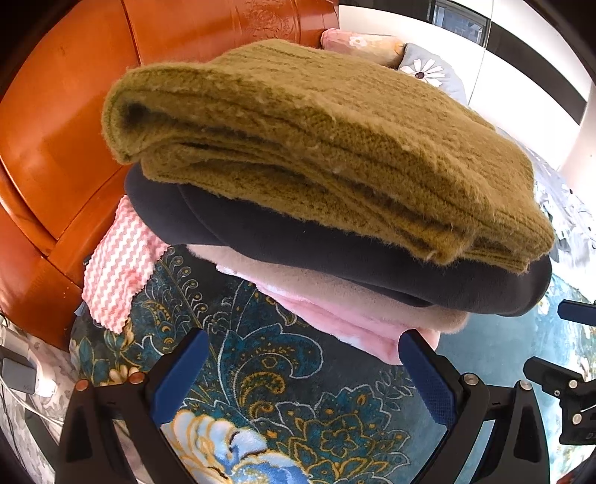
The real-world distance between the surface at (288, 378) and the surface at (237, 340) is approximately 2.9 in.
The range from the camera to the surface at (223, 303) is 10.8 in.
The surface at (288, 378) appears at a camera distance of 8.6 in.
